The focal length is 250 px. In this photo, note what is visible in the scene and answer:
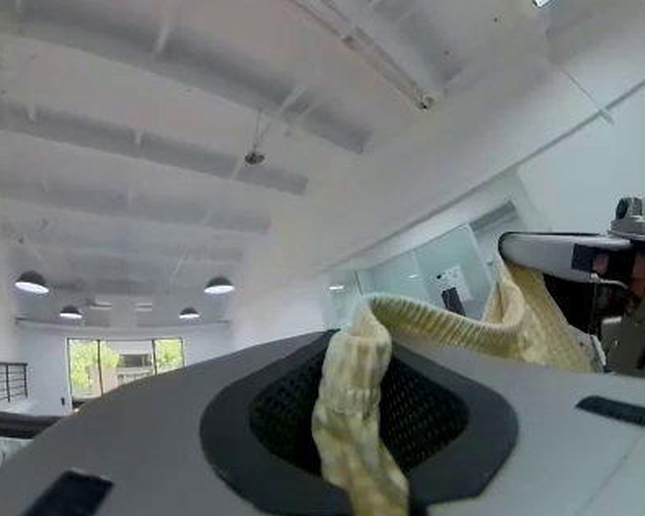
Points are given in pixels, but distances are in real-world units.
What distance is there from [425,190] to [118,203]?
16.044 ft

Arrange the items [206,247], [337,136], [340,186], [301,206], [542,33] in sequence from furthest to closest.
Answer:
1. [206,247]
2. [301,206]
3. [340,186]
4. [337,136]
5. [542,33]

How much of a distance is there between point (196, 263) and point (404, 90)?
19.025ft

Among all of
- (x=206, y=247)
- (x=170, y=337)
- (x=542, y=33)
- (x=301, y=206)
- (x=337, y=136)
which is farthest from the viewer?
(x=170, y=337)

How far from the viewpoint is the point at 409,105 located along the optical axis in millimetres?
2700

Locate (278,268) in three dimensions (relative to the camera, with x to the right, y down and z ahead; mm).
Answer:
(-936, 236, 5299)

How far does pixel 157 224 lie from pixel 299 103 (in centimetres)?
357.0

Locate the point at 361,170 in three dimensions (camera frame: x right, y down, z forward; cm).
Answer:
(57.9, -130.1, 348.2)

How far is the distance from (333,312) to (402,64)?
166.59 inches

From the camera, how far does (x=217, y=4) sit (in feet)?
4.29

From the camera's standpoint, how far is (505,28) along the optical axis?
4.908 ft

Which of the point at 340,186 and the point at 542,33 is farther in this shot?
the point at 340,186

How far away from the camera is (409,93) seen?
2301mm

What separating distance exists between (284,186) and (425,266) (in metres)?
3.24

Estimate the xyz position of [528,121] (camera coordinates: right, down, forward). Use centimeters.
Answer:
(207.8, -129.9, 173.1)

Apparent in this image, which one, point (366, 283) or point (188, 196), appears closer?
point (188, 196)

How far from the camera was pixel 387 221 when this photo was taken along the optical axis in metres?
3.21

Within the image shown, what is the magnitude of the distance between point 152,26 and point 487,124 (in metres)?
3.48

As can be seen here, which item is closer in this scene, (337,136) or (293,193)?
(337,136)

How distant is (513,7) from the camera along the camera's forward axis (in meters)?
1.23

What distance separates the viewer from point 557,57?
51.57 inches

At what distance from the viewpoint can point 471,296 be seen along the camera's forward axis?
4.24m

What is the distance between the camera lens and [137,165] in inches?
117.20
